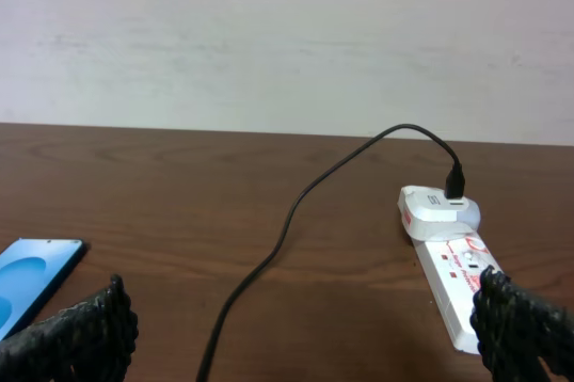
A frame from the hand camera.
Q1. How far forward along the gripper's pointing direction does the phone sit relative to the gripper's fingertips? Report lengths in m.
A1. Roughly 0.153 m

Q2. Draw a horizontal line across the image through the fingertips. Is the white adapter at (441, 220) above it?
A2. Yes

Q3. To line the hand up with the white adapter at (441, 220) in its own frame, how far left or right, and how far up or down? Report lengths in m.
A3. Right: 0.135 m; down: 0.092 m

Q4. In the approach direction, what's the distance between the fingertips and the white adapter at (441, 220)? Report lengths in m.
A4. Roughly 0.213 m

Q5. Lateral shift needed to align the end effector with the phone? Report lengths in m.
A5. Left: 0.249 m

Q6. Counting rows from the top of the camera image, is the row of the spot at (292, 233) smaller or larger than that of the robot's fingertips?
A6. Smaller

